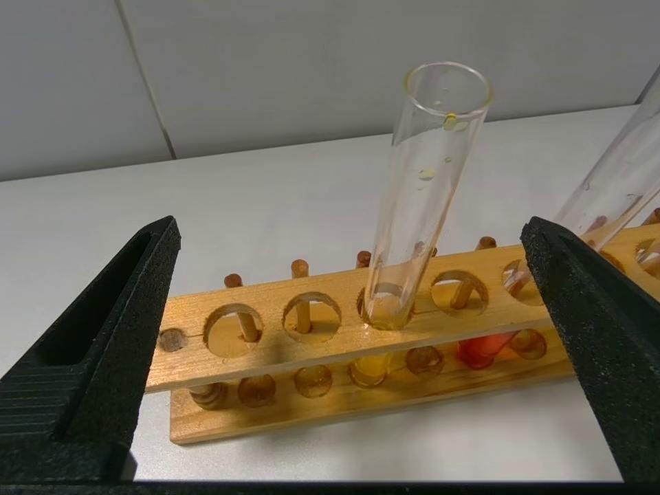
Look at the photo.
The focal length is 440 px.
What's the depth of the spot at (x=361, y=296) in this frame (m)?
0.178
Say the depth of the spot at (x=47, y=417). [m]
0.064
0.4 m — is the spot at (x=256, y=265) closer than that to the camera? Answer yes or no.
yes
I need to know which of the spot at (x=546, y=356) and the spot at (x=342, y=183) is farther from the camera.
spot at (x=342, y=183)
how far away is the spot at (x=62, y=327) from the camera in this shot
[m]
0.080
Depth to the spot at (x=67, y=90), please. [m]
0.298
